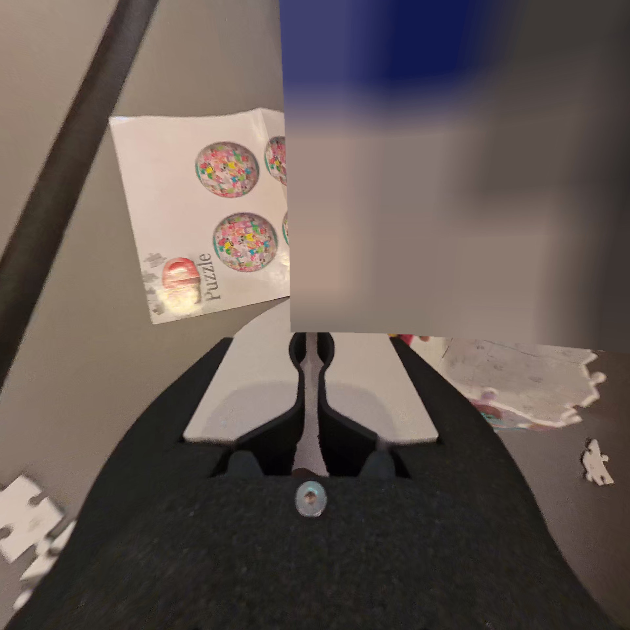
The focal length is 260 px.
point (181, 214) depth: 18.4 cm.
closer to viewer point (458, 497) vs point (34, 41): Point (458, 497).
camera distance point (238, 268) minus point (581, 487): -5.1 cm.
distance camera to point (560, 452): 23.9 cm.
